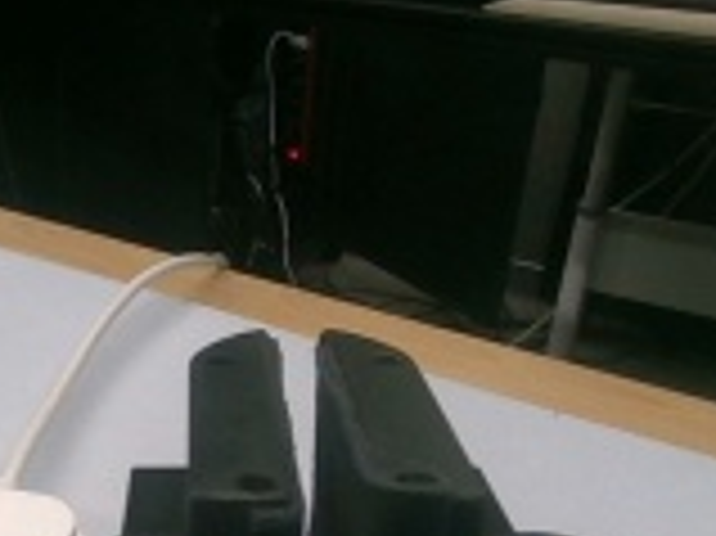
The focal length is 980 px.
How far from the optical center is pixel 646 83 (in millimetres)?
2050

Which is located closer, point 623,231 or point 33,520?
point 33,520

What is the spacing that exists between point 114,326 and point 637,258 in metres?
1.54

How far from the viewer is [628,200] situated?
2.10 metres

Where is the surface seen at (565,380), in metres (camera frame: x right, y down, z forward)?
(0.107, 0.061, 0.541)

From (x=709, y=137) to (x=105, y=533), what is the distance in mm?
1878

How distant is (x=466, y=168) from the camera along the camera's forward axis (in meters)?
2.12

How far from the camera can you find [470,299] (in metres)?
2.17

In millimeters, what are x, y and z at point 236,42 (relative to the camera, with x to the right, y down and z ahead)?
(-272, -488, 2165)

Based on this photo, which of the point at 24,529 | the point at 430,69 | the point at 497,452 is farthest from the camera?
the point at 430,69

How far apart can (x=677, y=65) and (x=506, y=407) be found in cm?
75.7

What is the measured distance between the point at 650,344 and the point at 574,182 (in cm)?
35.2

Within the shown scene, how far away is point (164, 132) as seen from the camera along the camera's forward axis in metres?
2.14

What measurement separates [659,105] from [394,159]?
52.8 centimetres

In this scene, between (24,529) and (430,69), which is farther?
(430,69)

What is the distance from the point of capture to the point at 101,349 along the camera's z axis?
0.47 meters

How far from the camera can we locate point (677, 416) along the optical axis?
51.7 cm

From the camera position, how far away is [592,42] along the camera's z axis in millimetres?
1133

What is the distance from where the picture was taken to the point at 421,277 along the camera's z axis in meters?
2.22

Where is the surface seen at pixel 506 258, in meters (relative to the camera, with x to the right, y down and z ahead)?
(0.294, -0.014, 2.113)

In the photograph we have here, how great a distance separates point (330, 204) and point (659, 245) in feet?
2.45

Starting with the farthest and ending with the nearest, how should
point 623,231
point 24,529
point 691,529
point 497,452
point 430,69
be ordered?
point 430,69, point 623,231, point 497,452, point 691,529, point 24,529

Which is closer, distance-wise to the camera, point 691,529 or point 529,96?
point 691,529
